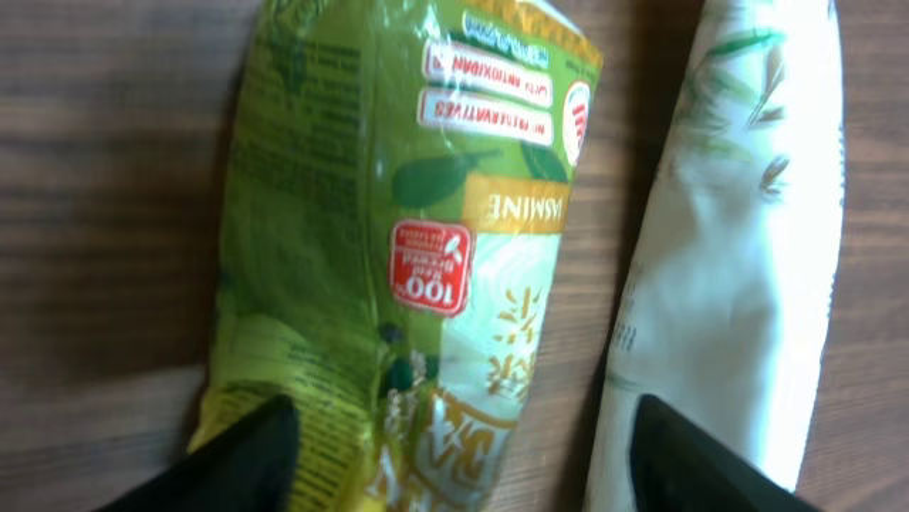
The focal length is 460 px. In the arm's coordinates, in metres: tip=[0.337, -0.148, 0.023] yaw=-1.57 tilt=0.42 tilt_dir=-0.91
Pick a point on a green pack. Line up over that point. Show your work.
Green pack: pixel (415, 108)
Going straight down, the gripper lands at: (452, 420)
Offset right in the picture ~ -0.010 m
Offset up in the picture ~ 0.060 m
Picture right, in the arm's axes = (cos(yaw), sin(yaw)) = (cos(-1.57), sin(-1.57)) = (0.001, -1.000)
Picture up, in the arm's axes = (-sin(yaw), cos(yaw)) = (1.000, 0.001)
Move = offset right * picture right + offset up * picture up = -0.010 * (0.001, -1.000) + 0.060 * (1.000, 0.001) = (0.060, 0.010) m
Target = tip + move = (0.337, -0.148) + (0.060, 0.010) = (0.397, -0.138) m
Distance to move = sqrt(0.060**2 + 0.010**2) = 0.061 m
Lined up to begin with (within 0.02 m)? 0.061 >= 0.02, so no
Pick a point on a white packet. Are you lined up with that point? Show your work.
White packet: pixel (725, 313)
Going straight down, the gripper lands at: (452, 420)
Offset right in the picture ~ 0.070 m
Offset up in the picture ~ 0.017 m
Picture right, in the arm's axes = (cos(yaw), sin(yaw)) = (cos(-1.57), sin(-1.57)) = (0.001, -1.000)
Picture up, in the arm's axes = (-sin(yaw), cos(yaw)) = (1.000, 0.001)
Move = offset right * picture right + offset up * picture up = 0.070 * (0.001, -1.000) + 0.017 * (1.000, 0.001) = (0.017, -0.070) m
Target = tip + move = (0.337, -0.148) + (0.017, -0.070) = (0.354, -0.218) m
Distance to move = sqrt(0.017**2 + (-0.070)**2) = 0.072 m
Lined up (within 0.02 m)? 0.072 >= 0.02, so no
